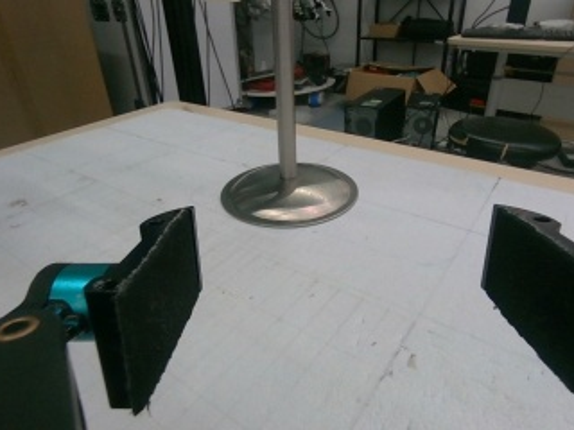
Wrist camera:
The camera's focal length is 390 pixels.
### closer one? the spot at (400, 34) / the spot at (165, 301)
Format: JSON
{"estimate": "spot at (165, 301)"}

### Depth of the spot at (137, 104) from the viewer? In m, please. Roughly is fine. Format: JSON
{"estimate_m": 2.3}

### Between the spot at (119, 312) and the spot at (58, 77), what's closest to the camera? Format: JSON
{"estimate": "spot at (119, 312)"}

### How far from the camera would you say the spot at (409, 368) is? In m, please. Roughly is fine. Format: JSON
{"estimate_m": 0.2}

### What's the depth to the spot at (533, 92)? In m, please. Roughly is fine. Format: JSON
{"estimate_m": 1.7}

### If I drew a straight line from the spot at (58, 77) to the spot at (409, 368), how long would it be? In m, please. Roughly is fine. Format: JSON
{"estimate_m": 2.1}

